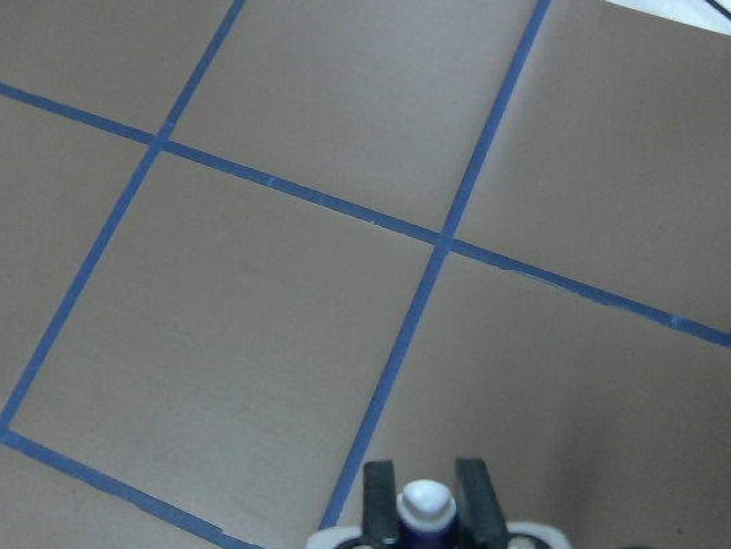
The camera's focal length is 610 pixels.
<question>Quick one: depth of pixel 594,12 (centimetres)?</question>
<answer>49.4 centimetres</answer>
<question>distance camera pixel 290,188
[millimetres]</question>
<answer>469 millimetres</answer>
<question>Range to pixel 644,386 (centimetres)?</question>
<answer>40.3 centimetres</answer>
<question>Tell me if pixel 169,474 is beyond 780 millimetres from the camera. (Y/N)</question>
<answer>N</answer>
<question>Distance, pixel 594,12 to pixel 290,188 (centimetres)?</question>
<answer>28.4 centimetres</answer>
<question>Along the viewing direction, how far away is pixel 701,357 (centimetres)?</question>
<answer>40.5 centimetres</answer>
